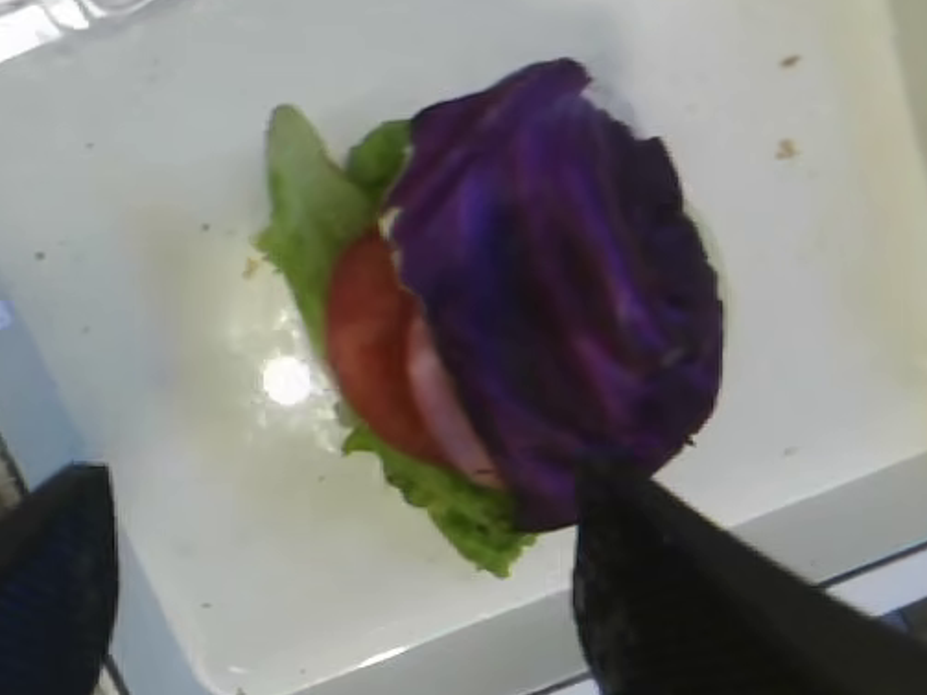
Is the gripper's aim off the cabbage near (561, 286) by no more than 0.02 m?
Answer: No
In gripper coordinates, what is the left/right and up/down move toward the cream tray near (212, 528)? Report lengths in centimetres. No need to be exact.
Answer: Left: 3 cm, down: 7 cm
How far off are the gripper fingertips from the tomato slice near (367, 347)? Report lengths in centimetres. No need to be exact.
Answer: 8 cm
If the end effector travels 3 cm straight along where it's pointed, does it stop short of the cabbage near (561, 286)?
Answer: Yes
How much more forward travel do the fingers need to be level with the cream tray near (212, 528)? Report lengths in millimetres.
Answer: 105 mm
